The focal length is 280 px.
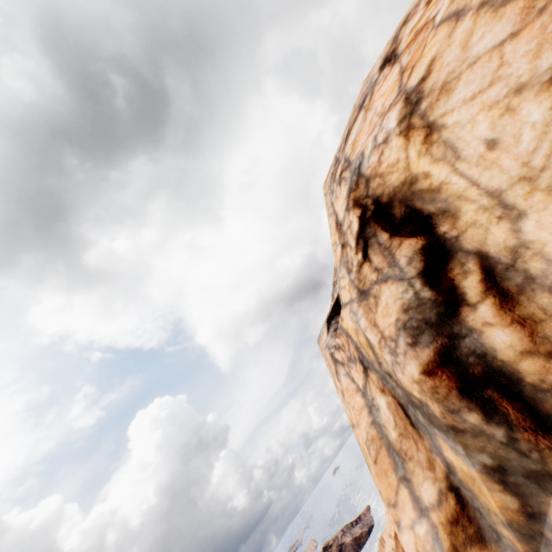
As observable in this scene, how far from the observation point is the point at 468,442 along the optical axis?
2.81m

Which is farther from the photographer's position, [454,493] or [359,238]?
[359,238]

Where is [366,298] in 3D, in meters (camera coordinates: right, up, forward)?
(1.41, -0.35, 4.28)

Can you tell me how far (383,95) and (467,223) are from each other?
9.30ft

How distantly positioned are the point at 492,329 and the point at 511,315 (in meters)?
0.22

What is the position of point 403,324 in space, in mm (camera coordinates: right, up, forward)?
(1625, -622, 3525)

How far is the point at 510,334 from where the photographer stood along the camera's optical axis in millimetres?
2680

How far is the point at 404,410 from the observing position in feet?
12.7

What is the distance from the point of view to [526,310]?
8.66 ft

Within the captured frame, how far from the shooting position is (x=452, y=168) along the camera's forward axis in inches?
128

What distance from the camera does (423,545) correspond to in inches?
137

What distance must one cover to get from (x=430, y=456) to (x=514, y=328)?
2039 mm

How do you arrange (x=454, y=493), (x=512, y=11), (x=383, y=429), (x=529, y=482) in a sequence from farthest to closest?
1. (x=383, y=429)
2. (x=454, y=493)
3. (x=512, y=11)
4. (x=529, y=482)

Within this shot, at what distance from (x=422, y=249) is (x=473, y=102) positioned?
1.70 meters

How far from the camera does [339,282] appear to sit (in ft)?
17.2

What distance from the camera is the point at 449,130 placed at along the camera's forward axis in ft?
10.7

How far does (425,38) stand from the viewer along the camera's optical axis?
12.5 ft

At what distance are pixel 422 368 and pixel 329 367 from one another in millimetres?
4708

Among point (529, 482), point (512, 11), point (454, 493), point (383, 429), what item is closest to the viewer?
point (529, 482)

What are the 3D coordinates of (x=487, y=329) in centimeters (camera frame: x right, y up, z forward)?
(217, -55, 283)

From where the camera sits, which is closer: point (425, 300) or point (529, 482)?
point (529, 482)

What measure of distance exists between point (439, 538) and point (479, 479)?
1.27 meters

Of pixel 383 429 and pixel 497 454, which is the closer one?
pixel 497 454
